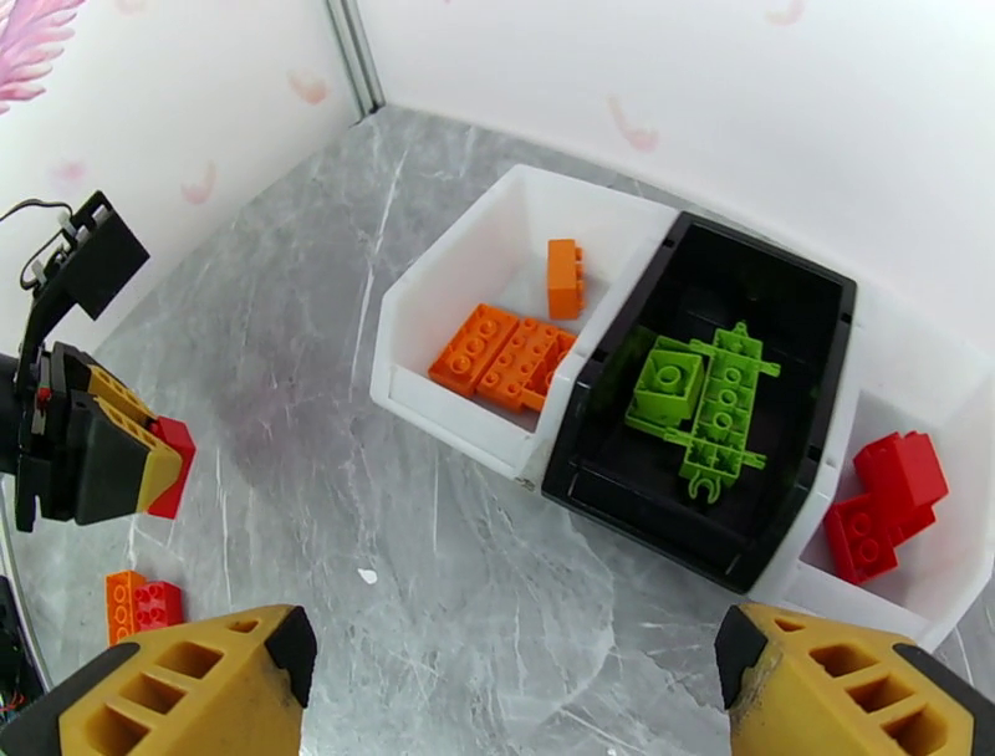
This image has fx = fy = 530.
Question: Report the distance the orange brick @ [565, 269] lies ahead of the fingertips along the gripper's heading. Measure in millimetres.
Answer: 280 mm

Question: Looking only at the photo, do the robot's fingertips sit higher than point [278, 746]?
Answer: yes

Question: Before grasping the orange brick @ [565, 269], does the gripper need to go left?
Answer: no

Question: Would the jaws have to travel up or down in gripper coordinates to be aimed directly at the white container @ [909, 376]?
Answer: down

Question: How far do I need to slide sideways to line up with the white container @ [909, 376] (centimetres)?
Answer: 25.4 cm right

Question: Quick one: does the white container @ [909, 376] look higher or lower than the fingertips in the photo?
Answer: higher

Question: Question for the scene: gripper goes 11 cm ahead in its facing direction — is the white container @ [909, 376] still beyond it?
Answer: yes

